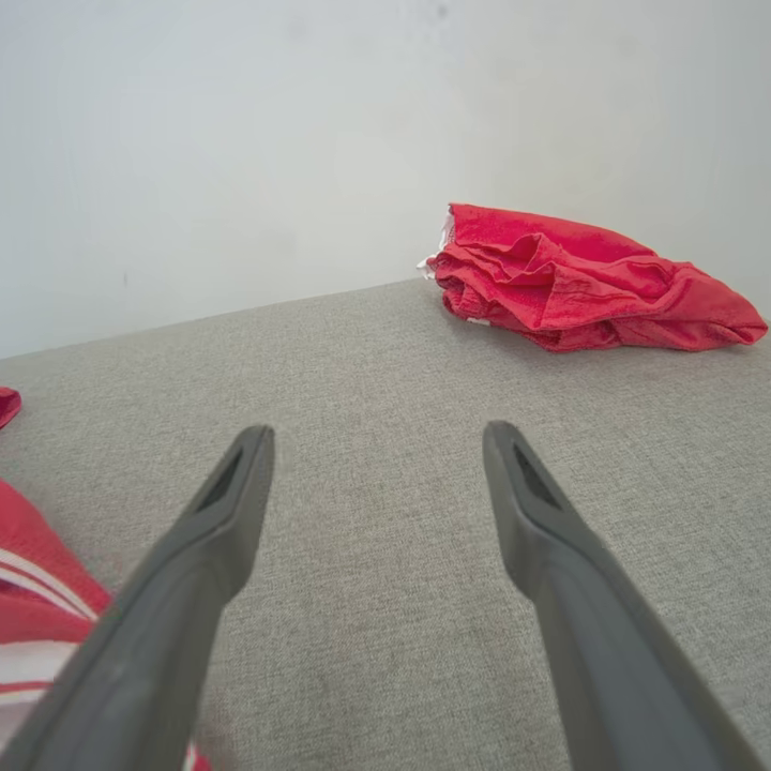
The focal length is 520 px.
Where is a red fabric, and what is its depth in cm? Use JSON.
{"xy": [546, 276], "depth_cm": 28.0}
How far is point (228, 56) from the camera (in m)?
0.483
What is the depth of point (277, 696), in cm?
16.5
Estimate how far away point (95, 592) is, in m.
0.184
